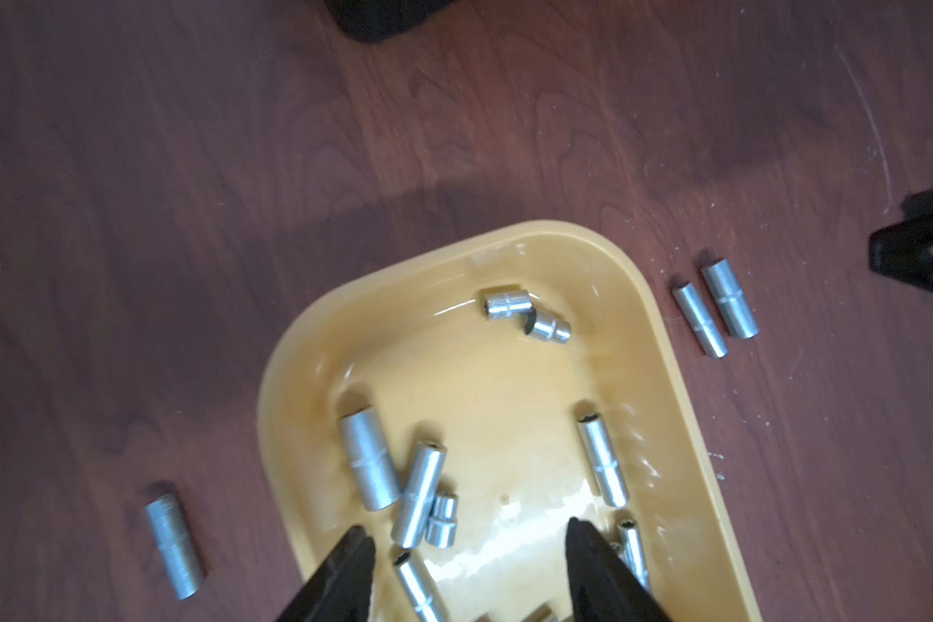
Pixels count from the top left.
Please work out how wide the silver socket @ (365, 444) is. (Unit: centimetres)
1.9 centimetres.

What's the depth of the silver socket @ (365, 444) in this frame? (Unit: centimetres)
18.0 centimetres.

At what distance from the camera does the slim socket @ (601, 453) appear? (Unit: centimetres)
20.6 centimetres.

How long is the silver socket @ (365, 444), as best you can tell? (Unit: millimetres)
47 millimetres.

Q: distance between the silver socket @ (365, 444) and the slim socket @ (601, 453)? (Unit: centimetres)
13.0 centimetres.

